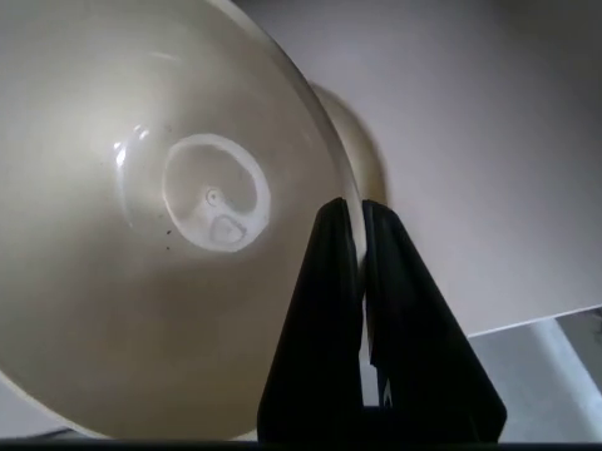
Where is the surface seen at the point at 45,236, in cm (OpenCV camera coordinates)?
(-10.8, 0.4, 18.1)

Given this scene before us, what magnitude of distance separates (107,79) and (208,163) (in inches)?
1.99

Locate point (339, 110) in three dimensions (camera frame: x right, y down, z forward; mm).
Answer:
(24, -70, 249)

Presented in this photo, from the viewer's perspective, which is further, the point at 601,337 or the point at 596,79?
the point at 601,337

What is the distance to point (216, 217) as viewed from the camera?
0.188 metres

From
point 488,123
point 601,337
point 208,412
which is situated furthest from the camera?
point 601,337

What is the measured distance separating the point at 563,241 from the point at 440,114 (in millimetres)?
91

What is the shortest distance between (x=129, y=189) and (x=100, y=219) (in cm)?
1.8

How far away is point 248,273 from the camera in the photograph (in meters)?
0.183

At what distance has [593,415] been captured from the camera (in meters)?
0.481

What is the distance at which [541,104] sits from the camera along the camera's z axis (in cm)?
20.6

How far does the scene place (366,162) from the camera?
0.766 ft

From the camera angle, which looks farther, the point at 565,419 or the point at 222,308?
the point at 565,419

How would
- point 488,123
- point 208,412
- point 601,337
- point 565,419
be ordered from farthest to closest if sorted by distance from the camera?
point 565,419 → point 601,337 → point 488,123 → point 208,412

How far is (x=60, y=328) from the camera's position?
175mm

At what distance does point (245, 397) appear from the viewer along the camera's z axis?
15.7cm

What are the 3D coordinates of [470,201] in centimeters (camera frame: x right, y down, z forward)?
(8.8, -1.3, 20.7)

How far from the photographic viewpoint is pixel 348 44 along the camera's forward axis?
25.5 cm

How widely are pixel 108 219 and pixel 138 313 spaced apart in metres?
0.044

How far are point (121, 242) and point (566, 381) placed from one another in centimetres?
54.8

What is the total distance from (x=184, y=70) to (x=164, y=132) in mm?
33

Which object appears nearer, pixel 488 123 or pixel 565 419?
pixel 488 123

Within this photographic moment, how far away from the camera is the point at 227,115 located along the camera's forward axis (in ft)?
0.567
